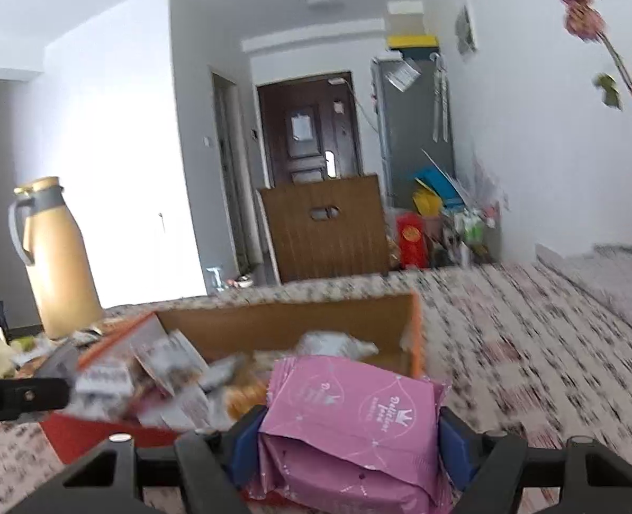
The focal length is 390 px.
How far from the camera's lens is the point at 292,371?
0.13 m

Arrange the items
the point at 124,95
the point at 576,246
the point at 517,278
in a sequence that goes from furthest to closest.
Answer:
the point at 124,95
the point at 576,246
the point at 517,278

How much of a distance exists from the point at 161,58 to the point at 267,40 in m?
2.06

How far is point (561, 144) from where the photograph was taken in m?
1.14

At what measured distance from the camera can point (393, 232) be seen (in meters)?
2.05

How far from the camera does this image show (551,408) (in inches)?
10.77

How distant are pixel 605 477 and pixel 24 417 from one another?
0.22 metres

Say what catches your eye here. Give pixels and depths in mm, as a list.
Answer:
- pink snack packet (356, 416): 115 mm

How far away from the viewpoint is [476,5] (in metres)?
1.70

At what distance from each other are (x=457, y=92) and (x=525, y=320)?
2558 millimetres

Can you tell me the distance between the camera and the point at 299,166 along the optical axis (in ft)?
16.01

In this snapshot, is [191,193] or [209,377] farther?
[191,193]

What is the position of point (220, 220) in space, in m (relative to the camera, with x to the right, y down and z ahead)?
(-0.851, -0.337, 3.452)

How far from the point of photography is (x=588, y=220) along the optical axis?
1017 millimetres

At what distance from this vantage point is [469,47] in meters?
1.99

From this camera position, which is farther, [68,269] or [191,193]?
[191,193]

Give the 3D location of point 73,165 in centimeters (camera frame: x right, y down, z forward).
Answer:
(-204.7, -85.0, 282.9)

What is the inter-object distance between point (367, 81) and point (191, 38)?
232.3cm
